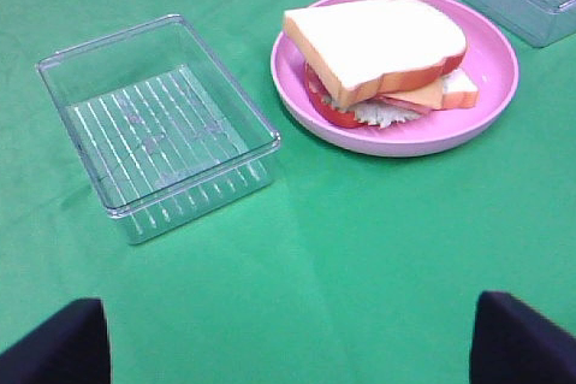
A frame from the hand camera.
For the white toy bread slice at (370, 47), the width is 131 mm.
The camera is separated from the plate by 527 mm.
